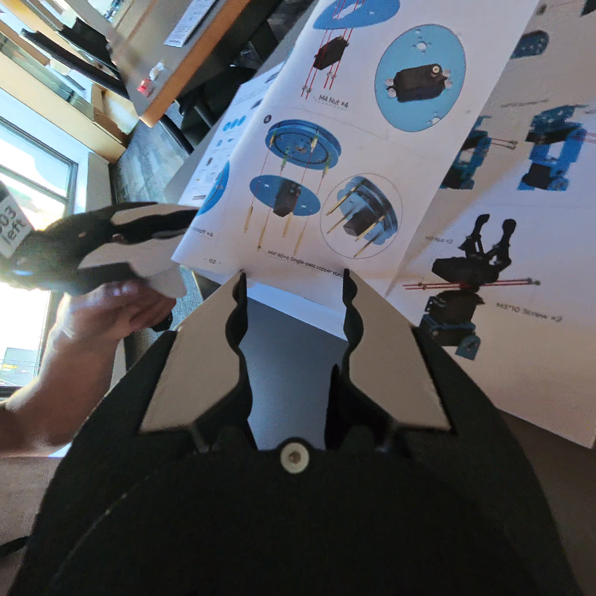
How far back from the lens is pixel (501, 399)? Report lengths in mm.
roughly 110 mm

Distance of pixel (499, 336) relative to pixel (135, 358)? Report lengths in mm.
roughly 1974 mm

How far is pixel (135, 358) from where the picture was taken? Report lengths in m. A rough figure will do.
roughly 1.66 m

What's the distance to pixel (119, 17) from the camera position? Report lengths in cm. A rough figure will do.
roughly 251 cm

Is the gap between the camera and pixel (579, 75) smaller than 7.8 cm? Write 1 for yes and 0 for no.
0

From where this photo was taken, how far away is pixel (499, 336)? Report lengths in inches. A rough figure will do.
roughly 5 in

